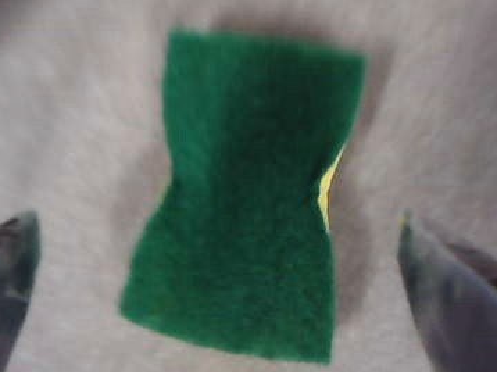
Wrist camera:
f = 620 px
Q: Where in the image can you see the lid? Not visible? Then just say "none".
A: none
Q: Find the sponge. Give the pixel, then the depth in millimeters. Not visible? Then just say "none".
A: (246,193), 198 millimetres
